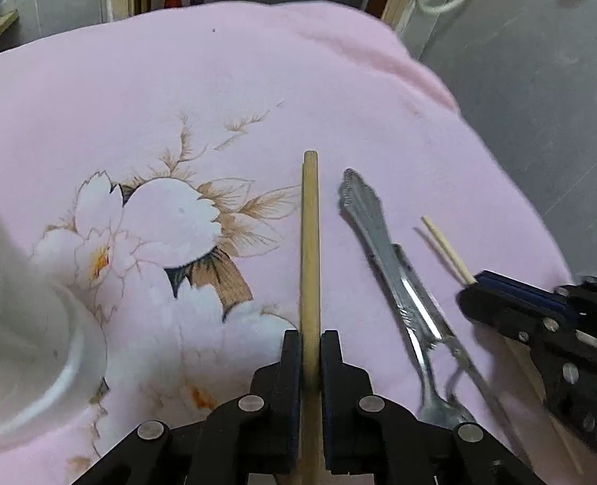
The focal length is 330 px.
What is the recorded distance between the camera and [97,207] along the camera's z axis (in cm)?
13.5

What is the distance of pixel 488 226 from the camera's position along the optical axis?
0.583 feet

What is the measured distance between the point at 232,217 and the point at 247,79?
120 millimetres

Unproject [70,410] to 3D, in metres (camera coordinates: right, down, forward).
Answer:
(-0.084, 0.059, 0.084)

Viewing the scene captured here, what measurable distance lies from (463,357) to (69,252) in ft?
0.62

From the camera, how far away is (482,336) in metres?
0.14

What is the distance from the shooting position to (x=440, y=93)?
25.2cm

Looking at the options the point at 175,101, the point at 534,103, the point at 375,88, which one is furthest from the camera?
the point at 534,103

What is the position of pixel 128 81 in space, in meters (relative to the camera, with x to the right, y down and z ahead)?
(-0.121, -0.116, 0.186)

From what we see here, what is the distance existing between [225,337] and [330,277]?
53 millimetres

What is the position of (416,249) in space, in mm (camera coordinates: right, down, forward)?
(60, 3, 158)

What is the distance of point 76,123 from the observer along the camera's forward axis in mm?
159

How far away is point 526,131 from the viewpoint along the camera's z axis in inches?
23.23

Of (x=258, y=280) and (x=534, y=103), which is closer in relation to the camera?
(x=258, y=280)

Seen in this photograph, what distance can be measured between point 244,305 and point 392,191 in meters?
0.10

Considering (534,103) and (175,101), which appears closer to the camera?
(175,101)

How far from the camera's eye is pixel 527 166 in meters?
0.61

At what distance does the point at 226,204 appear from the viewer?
15.2 centimetres

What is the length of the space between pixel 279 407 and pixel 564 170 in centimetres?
76.4

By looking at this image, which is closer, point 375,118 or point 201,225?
point 201,225

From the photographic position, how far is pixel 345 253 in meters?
0.15

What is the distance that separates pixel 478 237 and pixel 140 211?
18.3cm

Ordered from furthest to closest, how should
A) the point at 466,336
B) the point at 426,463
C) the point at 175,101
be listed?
the point at 175,101 → the point at 466,336 → the point at 426,463
